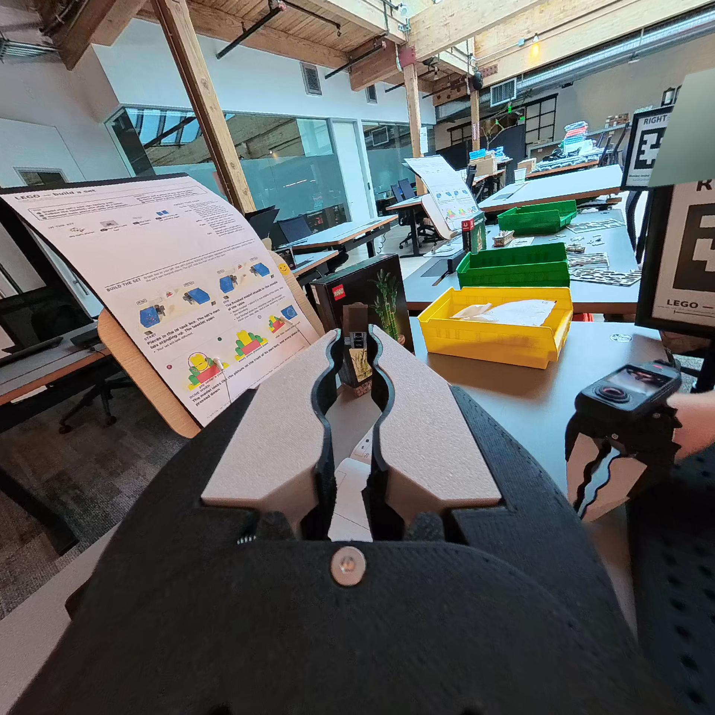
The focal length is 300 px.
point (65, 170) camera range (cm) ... 327
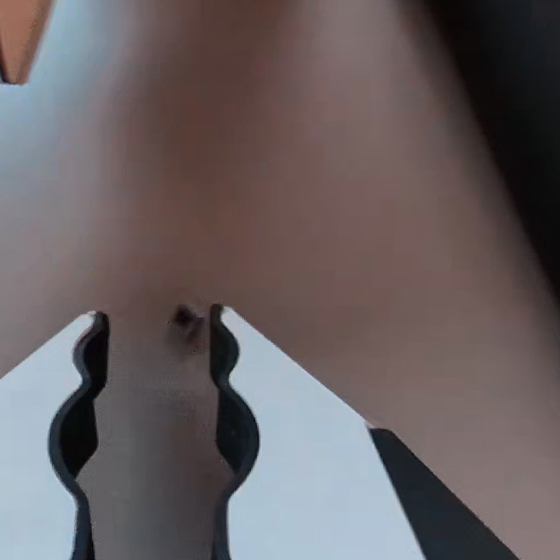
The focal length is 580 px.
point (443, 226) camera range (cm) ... 18
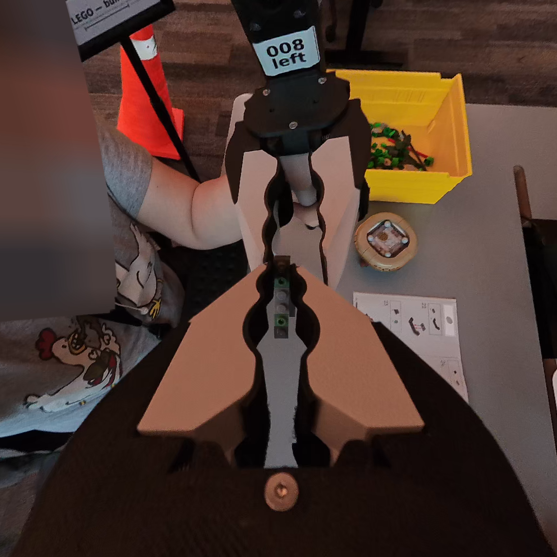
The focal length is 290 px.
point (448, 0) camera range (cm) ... 179
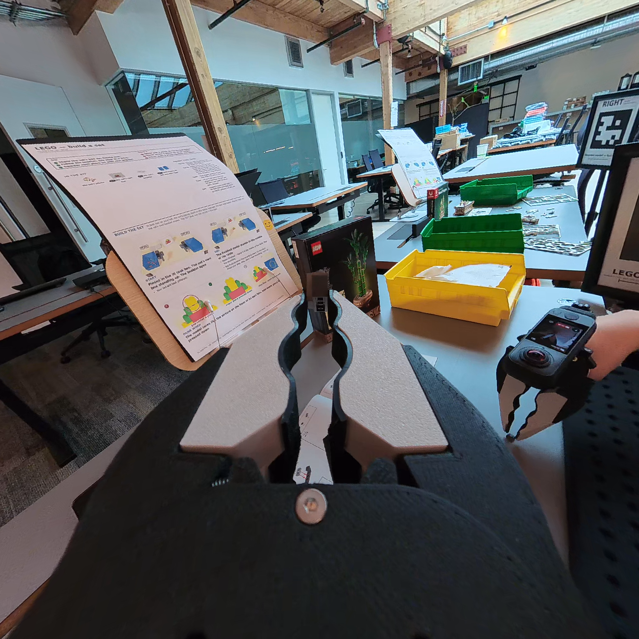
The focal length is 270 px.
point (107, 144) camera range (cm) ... 48
